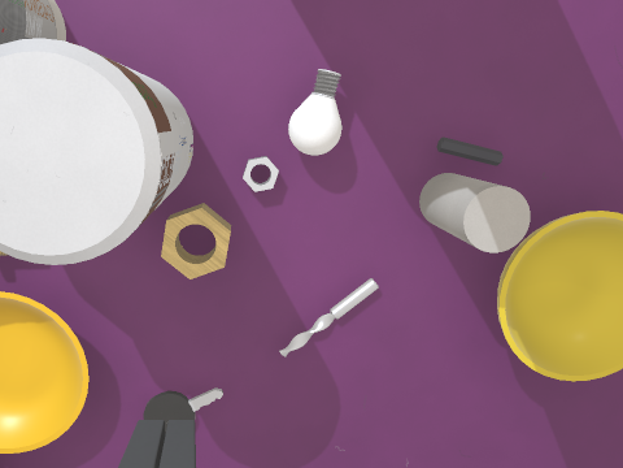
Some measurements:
Nearest to the fingers out of the can at (x=57, y=150) and the nut at (x=182, y=255)?
A: the can
B: the nut
A
distance gripper fingertips→the cylinder at (x=475, y=211)?
A: 61.5cm
B: 39.6cm
C: 16.4cm
D: 25.5cm
C
How far ahead, along the approach direction, is the nut at (x=268, y=182) from the gripper fingers?
A: 16.4cm
B: 28.5cm
C: 9.4cm
D: 5.4cm
A
Q: lateral offset of the drill bit at (x=332, y=315) from the end effector's fingertips.
A: right 6.5cm
B: left 6.5cm
A
